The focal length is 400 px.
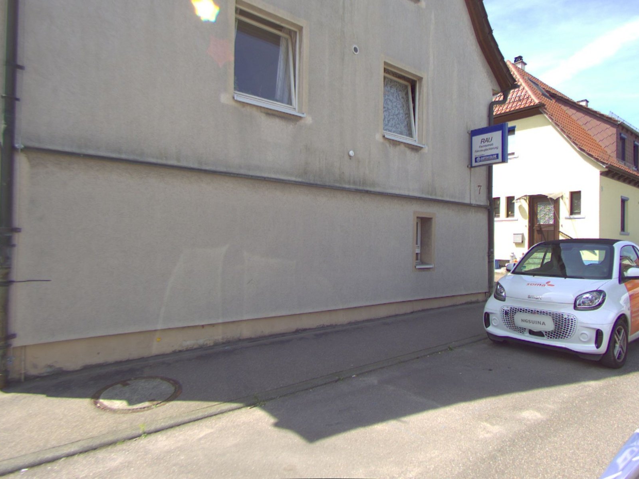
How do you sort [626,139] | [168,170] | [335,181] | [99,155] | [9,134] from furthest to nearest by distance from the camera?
[626,139], [335,181], [168,170], [99,155], [9,134]

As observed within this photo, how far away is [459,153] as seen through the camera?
8401 mm

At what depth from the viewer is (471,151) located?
862 cm

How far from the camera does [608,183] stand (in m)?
13.9

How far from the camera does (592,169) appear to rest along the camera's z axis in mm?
13773

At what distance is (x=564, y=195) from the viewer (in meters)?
14.5

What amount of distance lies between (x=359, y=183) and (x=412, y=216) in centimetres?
139

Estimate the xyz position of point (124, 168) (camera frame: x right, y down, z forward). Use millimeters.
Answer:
(-2163, -763, 4461)

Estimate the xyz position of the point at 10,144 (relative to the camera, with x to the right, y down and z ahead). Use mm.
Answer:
(-2866, -853, 3759)

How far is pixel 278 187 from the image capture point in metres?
5.65

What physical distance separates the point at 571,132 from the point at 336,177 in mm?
12212

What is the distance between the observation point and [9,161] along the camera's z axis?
3.79 metres

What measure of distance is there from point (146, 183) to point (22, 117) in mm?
1248

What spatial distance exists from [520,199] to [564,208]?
167 centimetres

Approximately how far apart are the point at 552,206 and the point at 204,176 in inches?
568

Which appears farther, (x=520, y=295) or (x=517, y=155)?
(x=517, y=155)

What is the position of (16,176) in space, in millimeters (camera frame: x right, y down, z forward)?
(-2885, -583, 3861)

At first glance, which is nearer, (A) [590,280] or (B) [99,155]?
(B) [99,155]

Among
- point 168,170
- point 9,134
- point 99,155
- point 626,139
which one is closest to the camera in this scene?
point 9,134

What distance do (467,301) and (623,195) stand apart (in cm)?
1084

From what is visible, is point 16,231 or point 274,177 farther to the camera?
point 274,177

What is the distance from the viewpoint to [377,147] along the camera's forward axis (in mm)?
6931

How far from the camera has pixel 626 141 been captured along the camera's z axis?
17194mm
